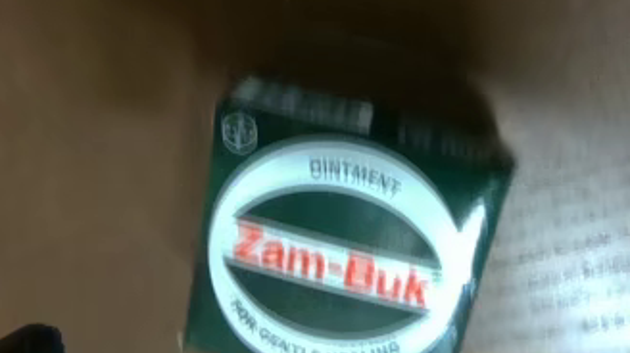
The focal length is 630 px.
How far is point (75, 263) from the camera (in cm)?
17.4
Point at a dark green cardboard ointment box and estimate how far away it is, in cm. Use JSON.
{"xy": [358, 190], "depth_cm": 12.9}
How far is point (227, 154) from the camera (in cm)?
13.4
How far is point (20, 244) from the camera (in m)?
0.174
